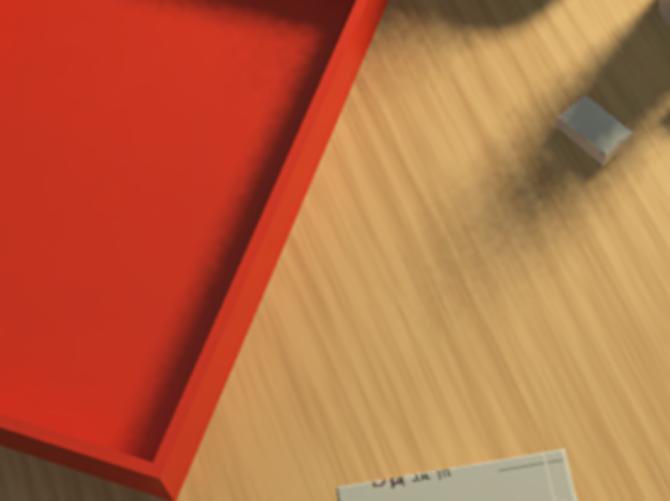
[request] Depth estimate for the block @ (594, 130), please.
(A) 55.4 centimeters
(B) 16.2 centimeters
(C) 8.8 centimeters
(D) 30.0 centimeters
[reply] A
[request] From the camera's point of view, is the spot at pixel (221, 477) more than 28 centimeters away?
(A) Yes
(B) No
[reply] A
[request] How far does the spot at pixel (475, 445) lie from the point of view of this shot?
(A) 16.1 centimeters
(B) 49.4 centimeters
(C) 28.2 centimeters
[reply] B
[request] depth from camera for the spot at pixel (47, 190)
(A) 17.3 centimeters
(B) 56.2 centimeters
(C) 31.2 centimeters
(D) 101.2 centimeters
[reply] B
[request] Where along the depth axis is the spot at pixel (313, 480), counting from the camera?
(A) 511.7 centimeters
(B) 107.3 centimeters
(C) 49.1 centimeters
(D) 234.3 centimeters
[reply] C
[request] How far is the spot at pixel (141, 274) to the block @ (594, 130)?
(A) 22.4 centimeters
(B) 14.1 centimeters
(C) 8.8 centimeters
[reply] A
[request] Along the viewing direction, how far away is the spot at pixel (141, 274)?
(A) 15.4 centimeters
(B) 100.6 centimeters
(C) 28.8 centimeters
(D) 53.9 centimeters
[reply] D
